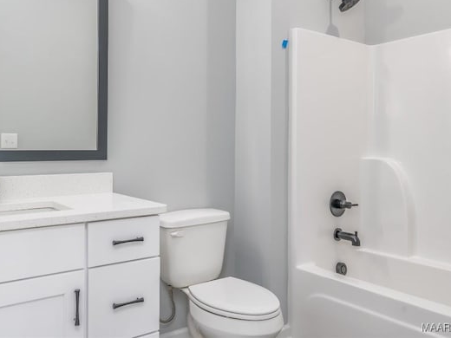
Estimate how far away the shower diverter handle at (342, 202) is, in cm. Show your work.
Edges: (335, 216), (357, 203)
Physical span: about 14.6 cm
Apparent span = sqrt((357 - 335)^2 + (216 - 203)^2) = 26 px
Focal length: about 410 px
Depth = focal length * physical span / apparent span = 410 * 14.6 / 26 = 230.2 cm
